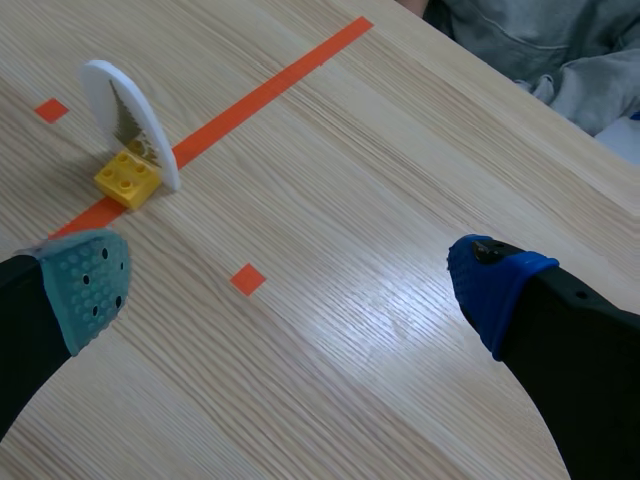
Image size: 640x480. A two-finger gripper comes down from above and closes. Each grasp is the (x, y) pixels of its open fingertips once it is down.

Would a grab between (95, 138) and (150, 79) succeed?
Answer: Yes

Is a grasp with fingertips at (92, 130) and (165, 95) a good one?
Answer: Yes

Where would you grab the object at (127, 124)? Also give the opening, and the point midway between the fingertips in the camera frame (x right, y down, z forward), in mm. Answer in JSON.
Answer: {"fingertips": [[72, 84], [168, 136]], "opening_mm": 73, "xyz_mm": [-134, -83, 252]}

